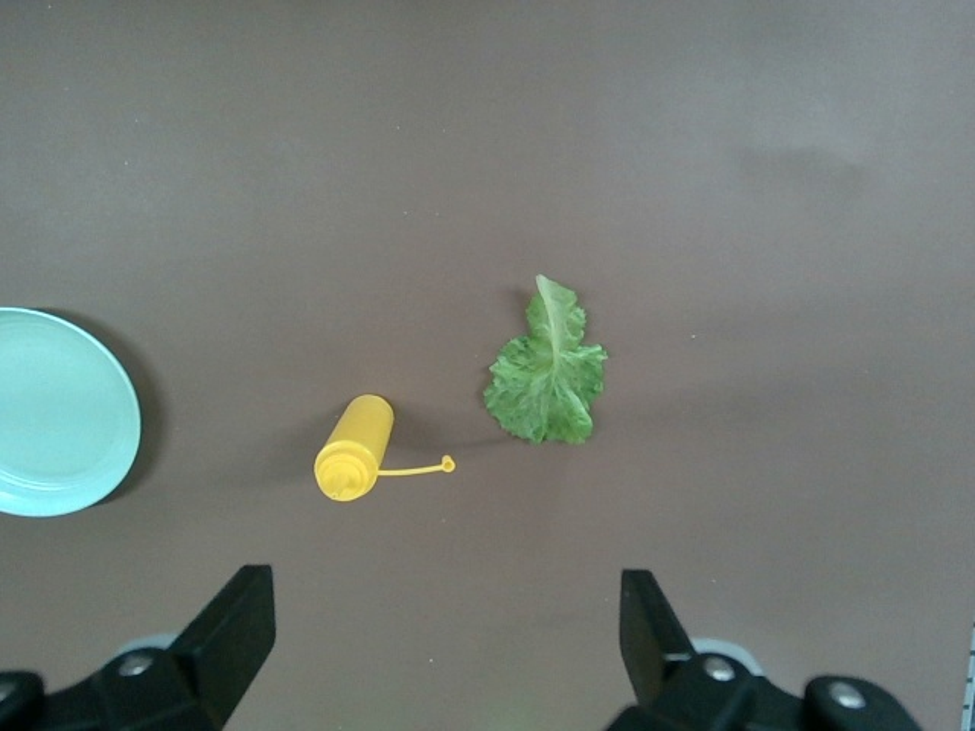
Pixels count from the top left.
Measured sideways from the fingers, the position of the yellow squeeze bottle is 0.089 m to the left.
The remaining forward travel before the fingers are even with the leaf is 0.409 m.
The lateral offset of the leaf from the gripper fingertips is 0.065 m to the right.
